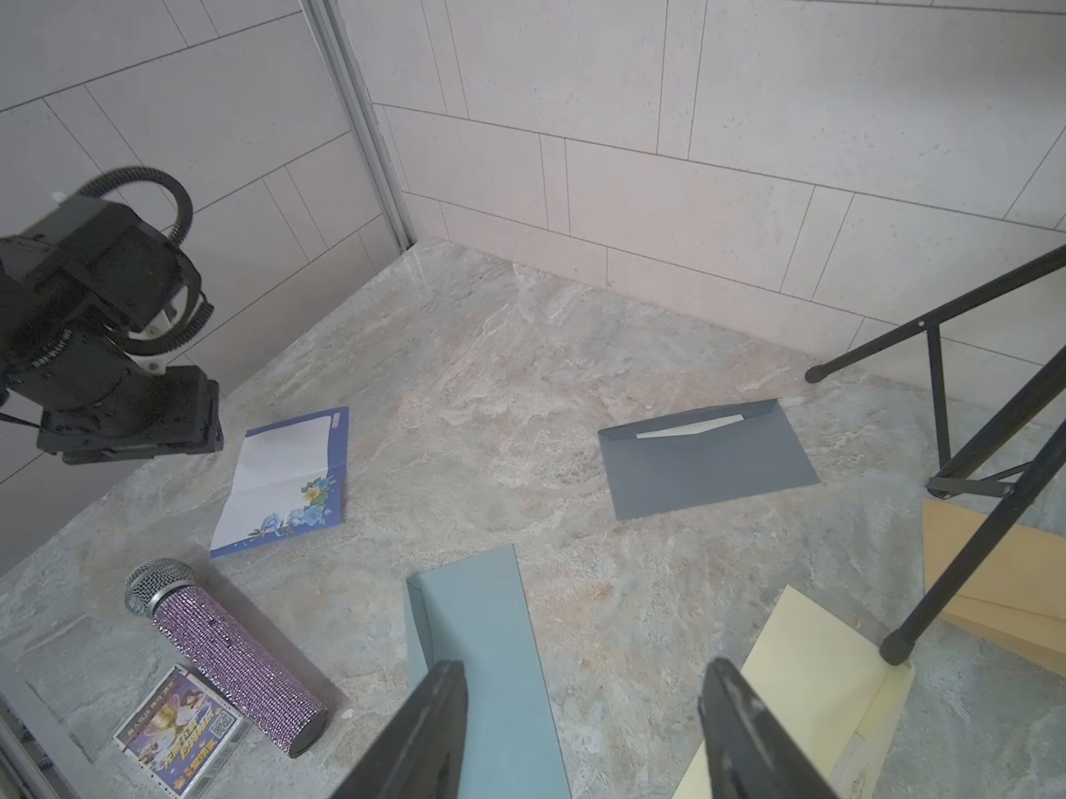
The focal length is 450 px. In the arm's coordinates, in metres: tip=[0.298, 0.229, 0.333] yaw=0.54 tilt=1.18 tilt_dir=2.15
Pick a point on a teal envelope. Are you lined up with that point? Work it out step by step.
Teal envelope: pixel (487, 663)
Spot straight below the gripper: (613, 794)
Offset right in the picture ≈ -0.109 m
Offset up in the picture ≈ 0.085 m
Picture right, in the arm's axes = (cos(yaw), sin(yaw)) = (cos(0.54), sin(0.54)) = (0.858, 0.514)
Picture up, in the arm's axes = (-sin(yaw), cos(yaw)) = (-0.514, 0.858)
Move = offset right × picture right + offset up × picture up = -0.109 × (0.858, 0.514) + 0.085 × (-0.514, 0.858) = (-0.137, 0.017) m
Target = tip + move = (0.298, 0.229) + (-0.137, 0.017) = (0.161, 0.246) m
Distance to move = √((-0.137)² + 0.017²) = 0.138 m
Lined up (within 0.02 m)? 0.138 ≥ 0.02, so no
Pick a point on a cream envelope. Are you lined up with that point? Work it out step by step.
Cream envelope: pixel (812, 676)
Spot straight below the gripper: (613, 794)
Offset right in the picture ≈ 0.169 m
Offset up in the picture ≈ 0.074 m
Picture right, in the arm's axes = (cos(yaw), sin(yaw)) = (cos(0.54), sin(0.54)) = (0.858, 0.514)
Picture up, in the arm's axes = (-sin(yaw), cos(yaw)) = (-0.514, 0.858)
Move = offset right × picture right + offset up × picture up = 0.169 × (0.858, 0.514) + 0.074 × (-0.514, 0.858) = (0.107, 0.150) m
Target = tip + move = (0.298, 0.229) + (0.107, 0.150) = (0.405, 0.379) m
Distance to move = √(0.107² + 0.150²) = 0.184 m
Lined up (within 0.02 m)? 0.184 ≥ 0.02, so no
